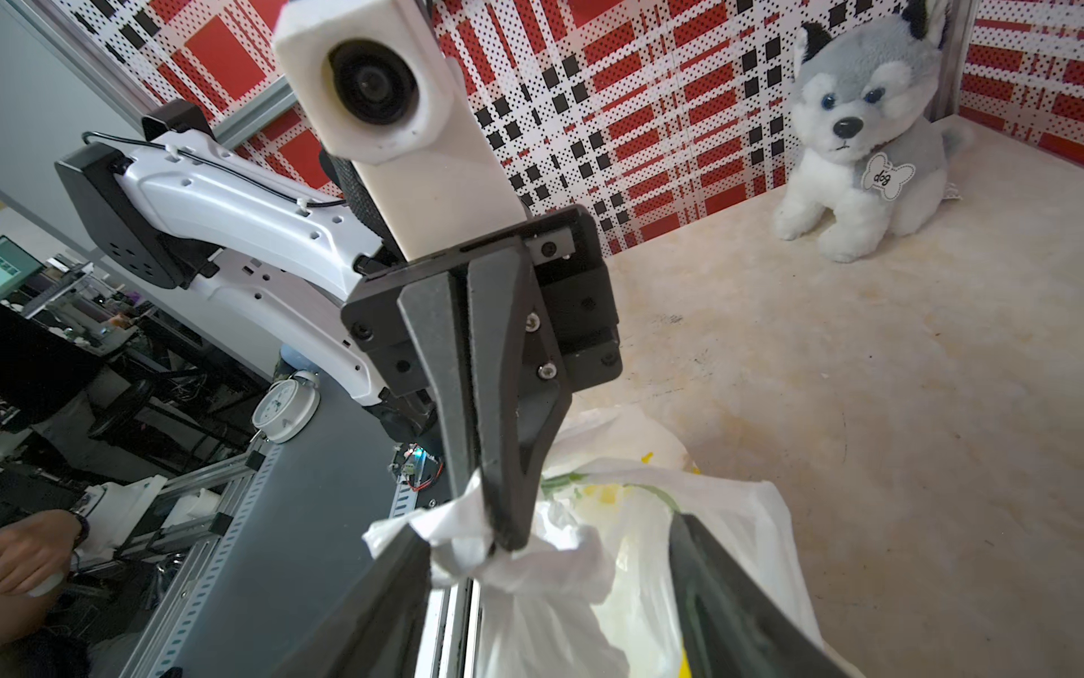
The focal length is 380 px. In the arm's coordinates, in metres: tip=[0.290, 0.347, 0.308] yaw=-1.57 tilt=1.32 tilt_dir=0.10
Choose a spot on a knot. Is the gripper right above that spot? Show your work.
Knot: at (469, 554)
Where the gripper would land: (548, 550)
Gap right in the picture ~ -0.012 m
Gap up in the picture ~ -0.005 m
Picture right, in the arm's axes = (cos(yaw), sin(yaw)) = (cos(-1.57), sin(-1.57)) = (0.001, -1.000)
Picture up, in the arm's axes = (-sin(yaw), cos(yaw)) = (1.000, 0.001)
Move = gap right * picture right + gap up * picture up = -0.012 * (0.001, -1.000) + (-0.005) * (1.000, 0.001) = (-0.005, 0.012) m
New position = tip + move = (0.290, 0.347) + (-0.005, 0.012) = (0.285, 0.359) m
Distance to move = sqrt((-0.005)**2 + 0.012**2) = 0.013 m
Lined up (within 0.02 m)? 0.013 < 0.02, so yes
